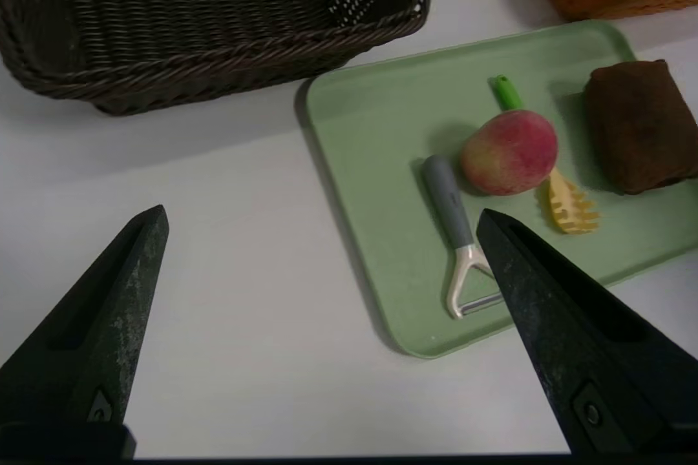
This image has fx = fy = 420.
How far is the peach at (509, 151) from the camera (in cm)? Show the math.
Real span ≈ 6.8 cm
Endpoints: (484, 126), (541, 183)
Span in pixels = sqrt((541 - 484)^2 + (183 - 126)^2) = 81 px
Distance from the camera = focal length * real span / span in pixels = 420 * 6.8 / 81 = 35.3 cm
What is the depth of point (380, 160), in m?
0.38
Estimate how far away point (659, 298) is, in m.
0.39
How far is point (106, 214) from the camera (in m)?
0.33
